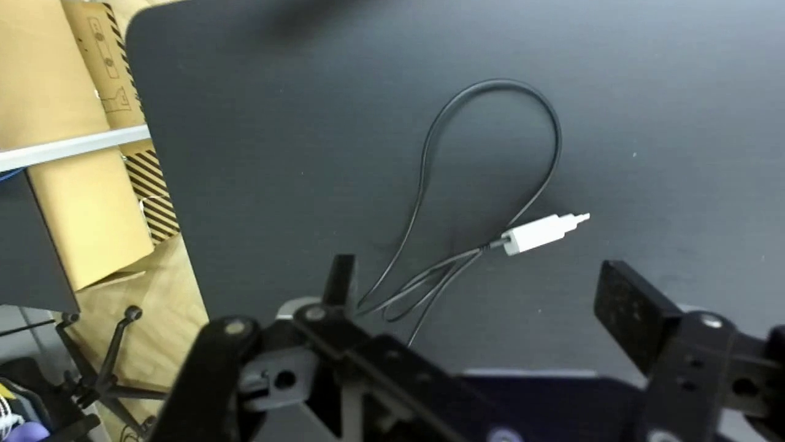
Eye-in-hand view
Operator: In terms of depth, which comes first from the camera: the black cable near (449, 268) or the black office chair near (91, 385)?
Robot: the black cable
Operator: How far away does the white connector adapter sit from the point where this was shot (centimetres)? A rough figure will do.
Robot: 49 centimetres
